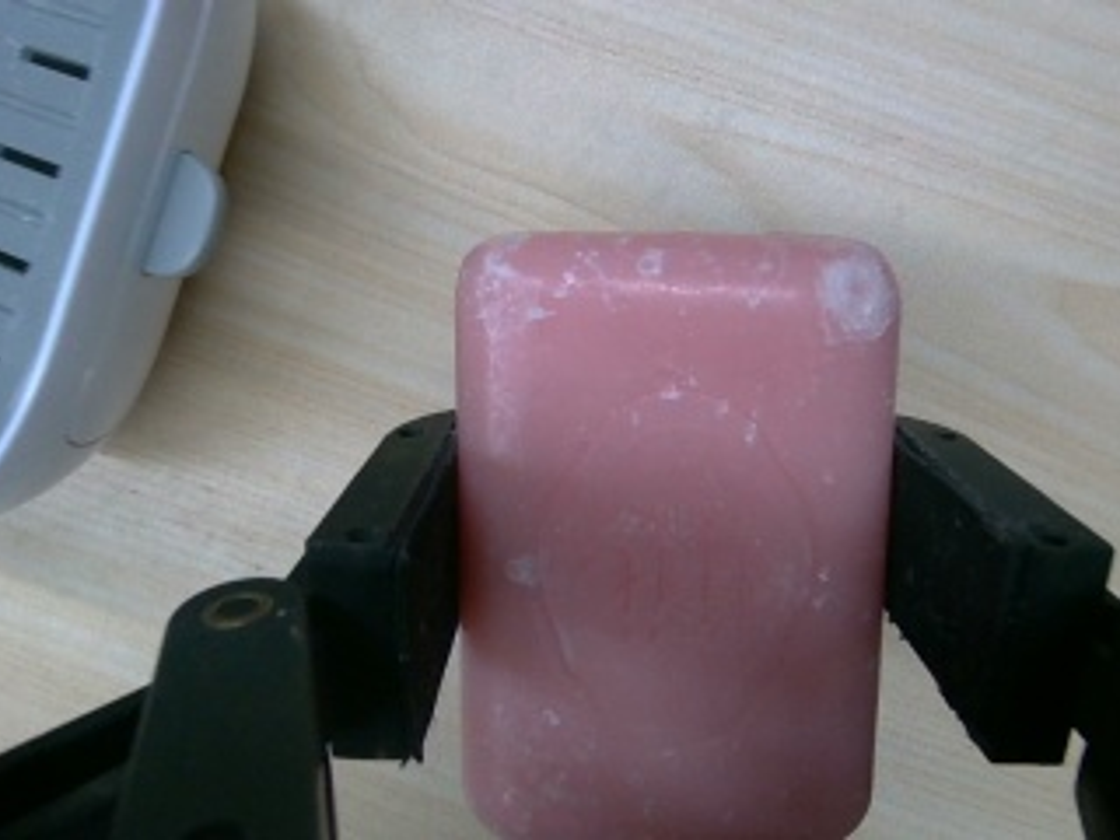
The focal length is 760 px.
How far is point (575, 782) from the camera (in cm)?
8.3
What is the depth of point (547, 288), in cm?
7.9
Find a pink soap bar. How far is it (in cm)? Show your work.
Position in the image: (677, 358)
Opposite edges: (463, 537), (883, 537)
Span in the image = 883 - 463 = 420 px
Physical span ≈ 4.6 cm
Distance = focal length · physical span / span in the image = 760 · 4.6 / 420 = 8.3 cm
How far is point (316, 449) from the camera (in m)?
0.16
